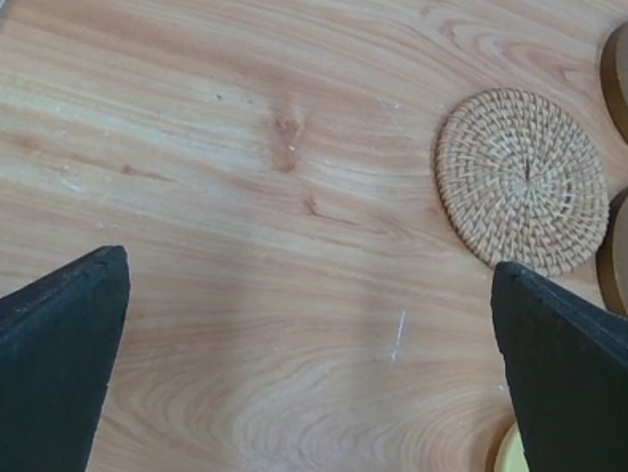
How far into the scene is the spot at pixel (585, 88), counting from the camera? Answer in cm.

~34.1 cm.

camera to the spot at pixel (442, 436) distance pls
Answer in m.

~0.261 m.

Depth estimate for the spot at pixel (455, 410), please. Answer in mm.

~266 mm.

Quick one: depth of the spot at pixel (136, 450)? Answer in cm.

~21.9 cm.

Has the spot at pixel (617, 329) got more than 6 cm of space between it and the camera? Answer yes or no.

Yes.

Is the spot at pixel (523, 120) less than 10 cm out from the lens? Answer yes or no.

No.

